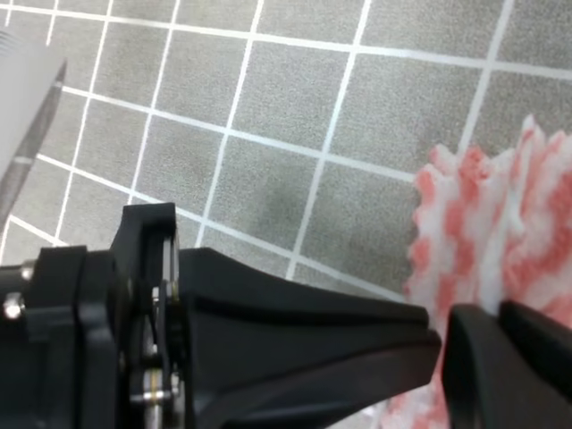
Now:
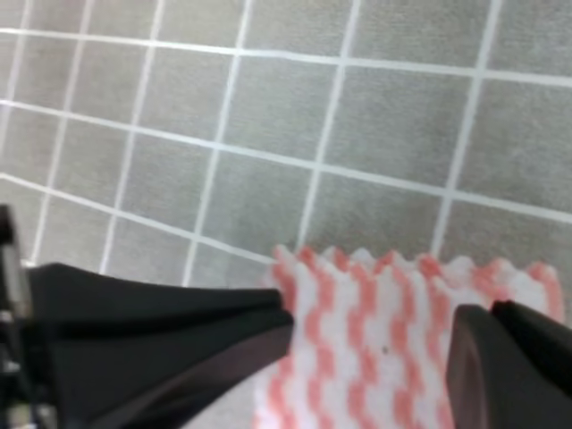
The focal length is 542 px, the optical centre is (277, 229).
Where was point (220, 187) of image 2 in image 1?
[356, 96]
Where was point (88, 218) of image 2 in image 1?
[196, 139]
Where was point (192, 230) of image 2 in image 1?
[319, 147]
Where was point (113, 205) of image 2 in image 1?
[224, 123]
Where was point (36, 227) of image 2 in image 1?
[136, 151]
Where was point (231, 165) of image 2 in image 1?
[372, 70]
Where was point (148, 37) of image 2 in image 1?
out of view
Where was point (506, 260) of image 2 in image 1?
out of view
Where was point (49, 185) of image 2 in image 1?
[151, 105]
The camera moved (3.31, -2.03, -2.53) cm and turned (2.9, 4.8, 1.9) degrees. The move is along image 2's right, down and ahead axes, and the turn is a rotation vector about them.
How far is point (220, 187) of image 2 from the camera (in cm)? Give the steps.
In image 1: (356, 96)
Lens distortion: small
Corrected for the turn = (356, 96) rotated by (-2.9, -4.8, -1.9) degrees = (306, 124)
Shift in x = 306 − 220 = 86 px
Pixels from centre = 306 − 277 = 29 px
Depth = (focal length × move right − pixels from centre × move ahead) / shift = (542 × 3.31 − 29 × (-2.53)) / 86 = (1794.02 − (-73.37)) / 86 = 1867.39 / 86 = 21.7 cm
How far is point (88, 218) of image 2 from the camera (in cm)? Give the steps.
In image 1: (196, 139)
Lens distortion: small
Corrected for the turn = (196, 139) rotated by (-2.9, -4.8, -1.9) degrees = (147, 169)
Shift in x = 147 − 88 = 59 px
Pixels from centre = 147 − 277 = -130 px
Depth = (focal length × move right − pixels from centre × move ahead) / shift = (542 × 3.31 − (-130) × (-2.53)) / 59 = (1794.02 − 328.9) / 59 = 1465.12 / 59 = 24.8 cm
